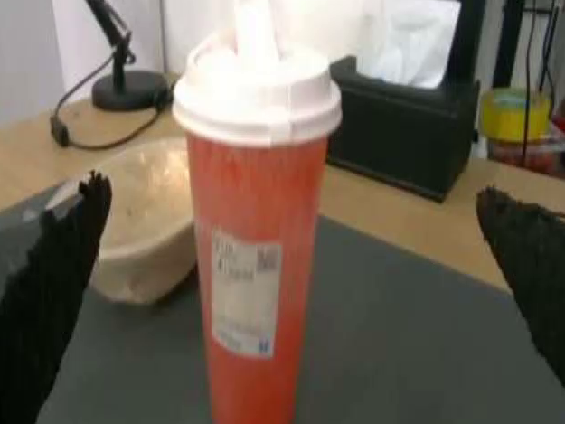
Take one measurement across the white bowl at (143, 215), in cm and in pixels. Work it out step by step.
Physical span ≈ 15.8 cm
Edge pixels: (143, 143), (143, 304)
Span in pixels = 304 - 143 = 161 px
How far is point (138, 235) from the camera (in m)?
0.445
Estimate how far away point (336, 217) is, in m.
0.521
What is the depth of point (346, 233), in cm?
49.4
